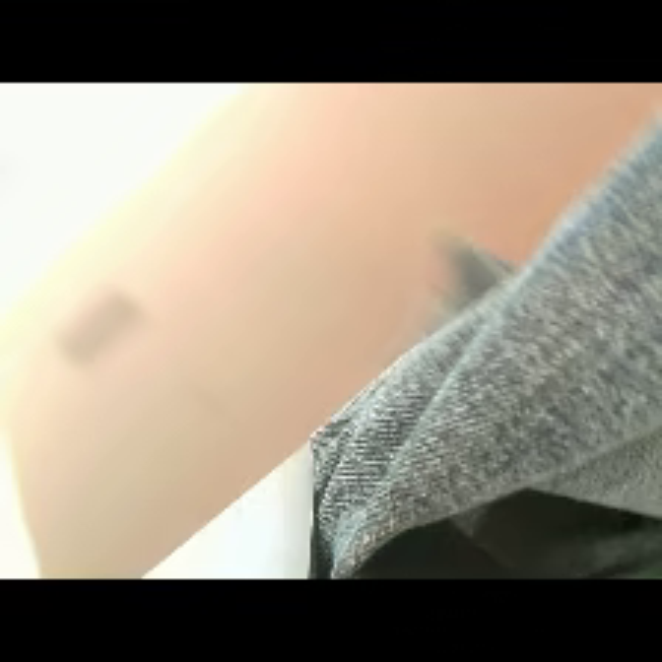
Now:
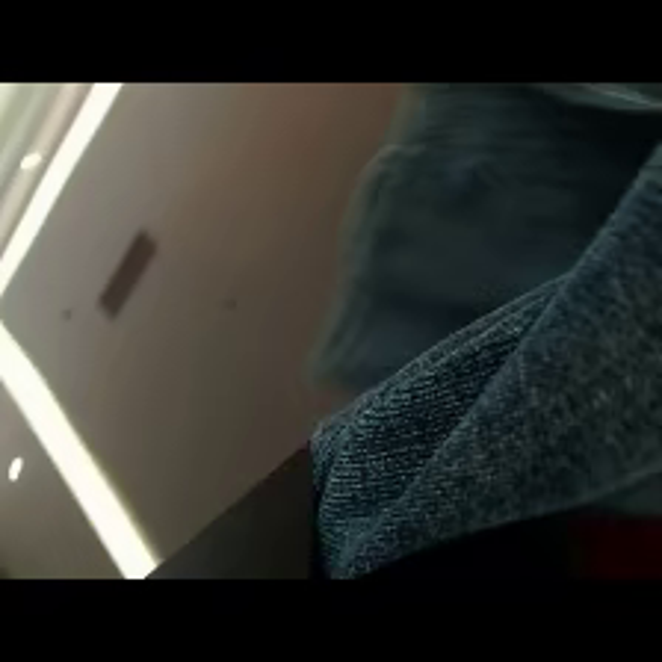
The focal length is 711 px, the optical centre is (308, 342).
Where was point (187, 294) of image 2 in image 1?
[228, 367]
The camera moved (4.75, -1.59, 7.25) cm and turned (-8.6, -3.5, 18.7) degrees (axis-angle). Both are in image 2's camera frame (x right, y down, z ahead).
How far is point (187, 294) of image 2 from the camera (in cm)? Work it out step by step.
Match in image 1: (228, 367)
Lens distortion: small
With the camera's turn undone = (228, 367) rotated by (8.6, 3.5, -18.7) degrees = (266, 279)
Parallax in x = 266 - 187 = 79 px
Pixels from centre = 266 - 308 = -42 px
Depth = (focal length * move right - pixels from centre * move ahead) / parallax = (711 * 4.75 - (-42) * 7.25) / 79 = (3377.25 - (-304.5)) / 79 = 3681.75 / 79 = 46.6 cm
